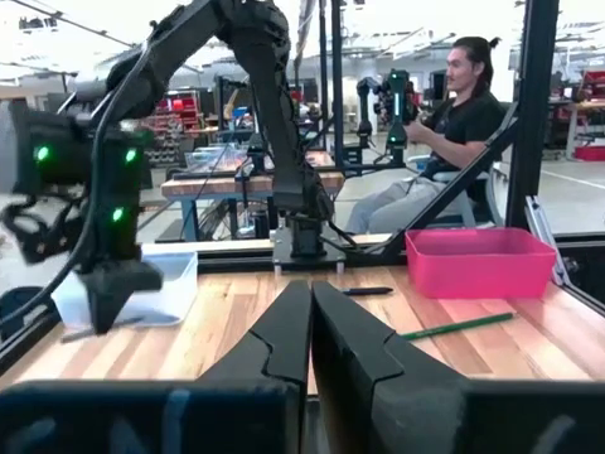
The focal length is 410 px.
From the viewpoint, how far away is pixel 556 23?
2.041ft

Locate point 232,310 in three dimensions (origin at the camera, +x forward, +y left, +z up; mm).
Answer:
(589, 103, -122)

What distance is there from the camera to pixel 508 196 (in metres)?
0.713

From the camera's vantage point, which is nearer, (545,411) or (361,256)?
(545,411)

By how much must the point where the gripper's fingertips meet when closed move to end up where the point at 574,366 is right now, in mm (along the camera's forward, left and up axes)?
(332, -281, -126)

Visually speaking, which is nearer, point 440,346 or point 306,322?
point 306,322

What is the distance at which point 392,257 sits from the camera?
72.8cm

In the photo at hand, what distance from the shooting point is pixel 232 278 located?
705mm

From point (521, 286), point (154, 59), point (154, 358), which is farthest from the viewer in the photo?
point (521, 286)

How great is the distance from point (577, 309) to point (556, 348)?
0.118 meters

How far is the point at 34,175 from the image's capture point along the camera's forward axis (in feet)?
1.084

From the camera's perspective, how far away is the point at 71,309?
0.536 meters

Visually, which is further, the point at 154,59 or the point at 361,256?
the point at 361,256

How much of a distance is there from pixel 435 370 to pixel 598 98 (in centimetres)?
549.9

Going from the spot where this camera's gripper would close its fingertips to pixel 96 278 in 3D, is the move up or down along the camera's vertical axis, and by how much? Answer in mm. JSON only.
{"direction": "down", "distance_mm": 27}

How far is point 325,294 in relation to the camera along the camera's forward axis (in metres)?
0.095

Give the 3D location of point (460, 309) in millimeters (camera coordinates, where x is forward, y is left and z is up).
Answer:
(567, -214, -112)

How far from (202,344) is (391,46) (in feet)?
11.408

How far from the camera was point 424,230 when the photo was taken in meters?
0.698

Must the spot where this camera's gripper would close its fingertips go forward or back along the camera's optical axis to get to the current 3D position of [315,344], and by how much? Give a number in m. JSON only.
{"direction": "back", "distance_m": 0.021}

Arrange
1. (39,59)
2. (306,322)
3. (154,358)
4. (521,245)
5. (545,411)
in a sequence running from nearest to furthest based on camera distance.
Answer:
1. (545,411)
2. (306,322)
3. (154,358)
4. (521,245)
5. (39,59)

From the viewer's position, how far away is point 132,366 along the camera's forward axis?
0.460 meters

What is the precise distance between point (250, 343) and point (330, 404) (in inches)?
0.94

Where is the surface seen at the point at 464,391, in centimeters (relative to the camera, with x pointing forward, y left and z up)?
(3.7, -1.4, -1.5)

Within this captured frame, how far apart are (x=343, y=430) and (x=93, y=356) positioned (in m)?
0.500

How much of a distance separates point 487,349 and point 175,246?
62.8cm

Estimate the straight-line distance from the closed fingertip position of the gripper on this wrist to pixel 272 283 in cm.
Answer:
57.7
